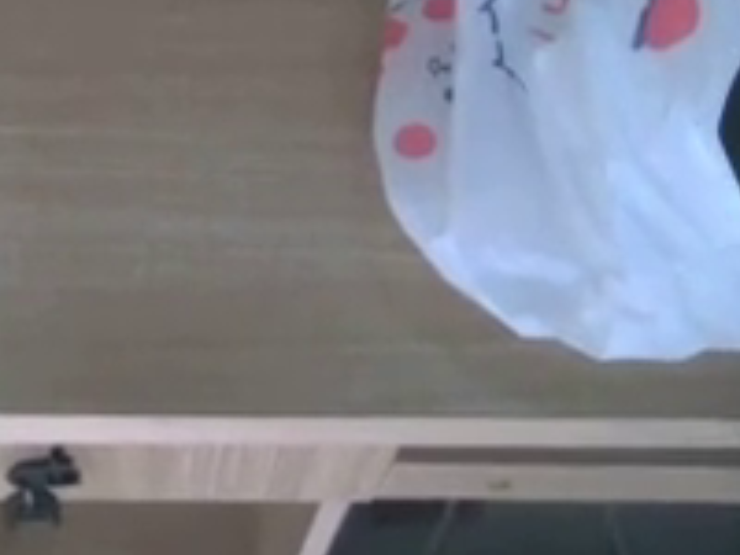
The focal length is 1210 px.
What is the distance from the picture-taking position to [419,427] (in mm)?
481

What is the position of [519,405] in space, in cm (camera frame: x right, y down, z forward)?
(5.2, 4.7, 48.5)

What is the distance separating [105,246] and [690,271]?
21.5cm

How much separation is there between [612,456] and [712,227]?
0.17m

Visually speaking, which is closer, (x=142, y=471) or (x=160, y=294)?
(x=160, y=294)

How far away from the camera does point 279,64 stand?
0.55 metres

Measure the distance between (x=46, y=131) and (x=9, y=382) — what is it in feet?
0.38

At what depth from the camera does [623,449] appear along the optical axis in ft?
1.84

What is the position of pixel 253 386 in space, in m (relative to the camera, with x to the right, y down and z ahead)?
(-0.046, 0.041, 0.469)

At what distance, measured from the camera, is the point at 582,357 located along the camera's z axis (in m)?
0.50

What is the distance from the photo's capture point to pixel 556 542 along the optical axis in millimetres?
1217

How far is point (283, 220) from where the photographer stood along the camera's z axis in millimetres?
507

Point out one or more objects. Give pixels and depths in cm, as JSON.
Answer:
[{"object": "bag", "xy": [575, 31], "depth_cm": 45.2}]

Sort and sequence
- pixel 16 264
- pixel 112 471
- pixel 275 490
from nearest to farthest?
1. pixel 16 264
2. pixel 112 471
3. pixel 275 490

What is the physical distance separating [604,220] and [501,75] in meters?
0.07

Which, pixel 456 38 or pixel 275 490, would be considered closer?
pixel 456 38

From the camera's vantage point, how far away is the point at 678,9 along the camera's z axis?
42.5 cm

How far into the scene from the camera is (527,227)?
469 mm
